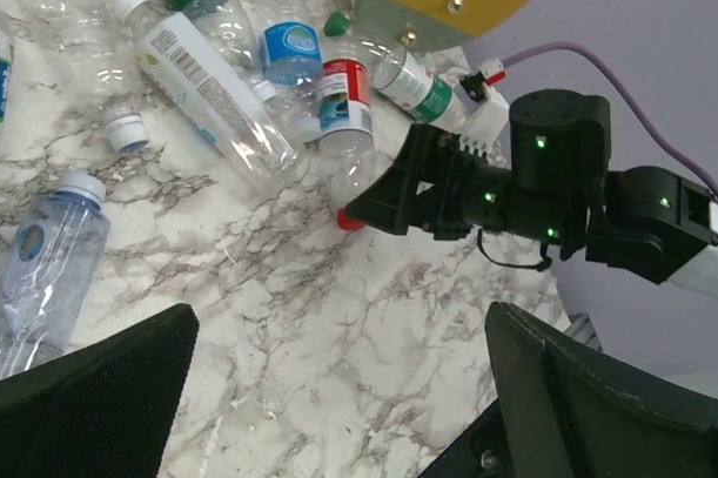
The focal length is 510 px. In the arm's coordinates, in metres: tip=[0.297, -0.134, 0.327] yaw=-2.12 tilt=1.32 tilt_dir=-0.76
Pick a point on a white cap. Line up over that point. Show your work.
White cap: at (126, 132)
Going straight down, the gripper lands at: (77, 392)
Offset right in the image: about -0.010 m (as if seen from straight overhead; perspective puts the point's pixel right of the landing spot)
Offset up in the image: about 0.198 m
Image right, in the arm's axes = (cos(yaw), sin(yaw)) = (cos(-2.12), sin(-2.12)) = (-0.522, -0.853)
Image up, in the arm's axes = (-sin(yaw), cos(yaw)) = (0.853, -0.522)
Move = offset right * image right + offset up * image up = -0.010 * (-0.522, -0.853) + 0.198 * (0.853, -0.522) = (0.174, -0.095) m
Goal = tip + move = (0.297, -0.134) + (0.174, -0.095) = (0.471, -0.229) m
Length of the move = sqrt(0.174^2 + (-0.095)^2) = 0.198 m
Already lined up (within 0.02 m)? 0.198 >= 0.02, so no
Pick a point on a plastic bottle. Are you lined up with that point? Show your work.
Plastic bottle: at (21, 328)
Going straight down, the gripper lands at: (77, 392)
Offset right in the image: about -0.049 m
Offset up in the image: about 0.034 m
Image right, in the arm's axes = (cos(yaw), sin(yaw)) = (cos(-2.12), sin(-2.12)) = (-0.522, -0.853)
Image up, in the arm's axes = (-sin(yaw), cos(yaw)) = (0.853, -0.522)
Move = offset right * image right + offset up * image up = -0.049 * (-0.522, -0.853) + 0.034 * (0.853, -0.522) = (0.055, 0.024) m
Goal = tip + move = (0.297, -0.134) + (0.055, 0.024) = (0.352, -0.110) m
Length of the move = sqrt(0.055^2 + 0.024^2) = 0.060 m
Lined up (within 0.02 m)? 0.060 >= 0.02, so no
